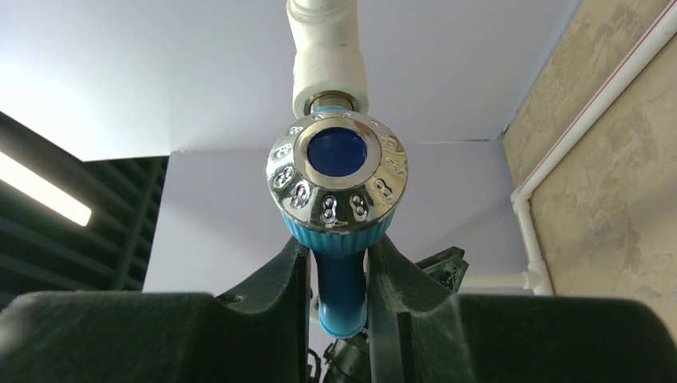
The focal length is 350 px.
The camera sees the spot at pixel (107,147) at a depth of 960 mm.
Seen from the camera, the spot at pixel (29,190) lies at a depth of 2136 mm.
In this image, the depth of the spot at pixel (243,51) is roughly 671 mm.
